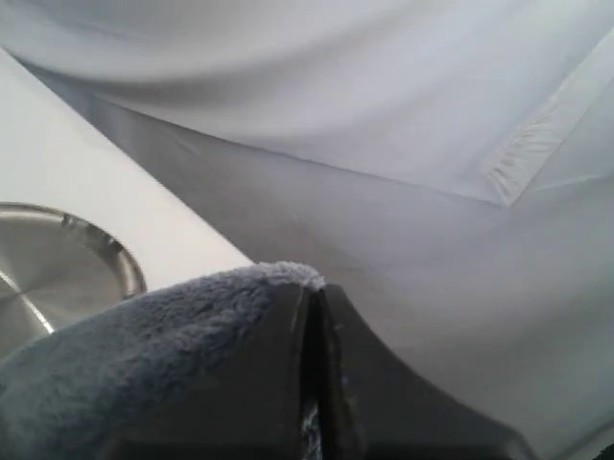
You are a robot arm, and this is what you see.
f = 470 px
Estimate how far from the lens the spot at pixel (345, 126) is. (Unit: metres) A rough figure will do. I'd estimate 1.15 m.
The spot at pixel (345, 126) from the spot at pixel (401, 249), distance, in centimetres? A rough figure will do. 34 cm
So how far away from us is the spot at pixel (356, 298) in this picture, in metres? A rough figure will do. Approximately 1.29 m.
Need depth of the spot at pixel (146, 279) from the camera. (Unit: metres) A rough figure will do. That's 0.64 m.
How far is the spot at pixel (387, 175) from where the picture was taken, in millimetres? Roughly 1148 mm.
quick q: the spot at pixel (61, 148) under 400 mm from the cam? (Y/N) N
